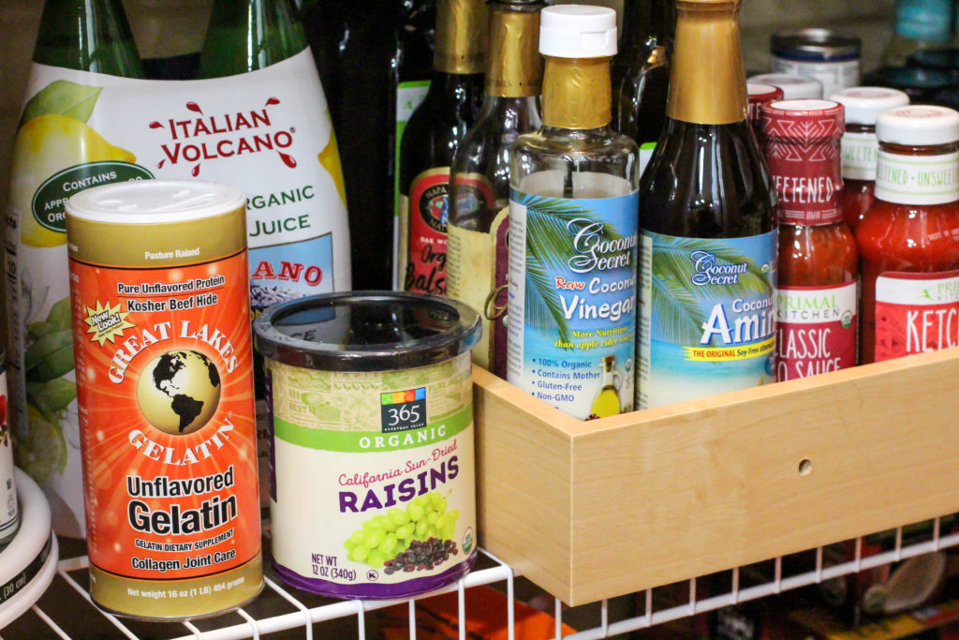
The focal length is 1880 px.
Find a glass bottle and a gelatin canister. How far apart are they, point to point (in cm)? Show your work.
Glass bottle: pixel (572, 224), depth ≈ 88.4 cm
Gelatin canister: pixel (166, 395), depth ≈ 84.9 cm
Gap across the image ≈ 20.2 cm
Depth gap = 88.4 − 84.9 = 3.5 cm
Straight-line distance = √(gap across the image² + depth gap²) = √(20.2² + 3.5²) = 20.5 cm
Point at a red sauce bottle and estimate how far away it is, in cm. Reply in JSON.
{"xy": [810, 240], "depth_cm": 96.4}
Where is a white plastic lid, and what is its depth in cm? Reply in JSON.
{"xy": [154, 201], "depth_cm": 85.5}
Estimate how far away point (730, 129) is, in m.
0.919
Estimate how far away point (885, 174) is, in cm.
97.1
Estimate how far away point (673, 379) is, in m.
0.926
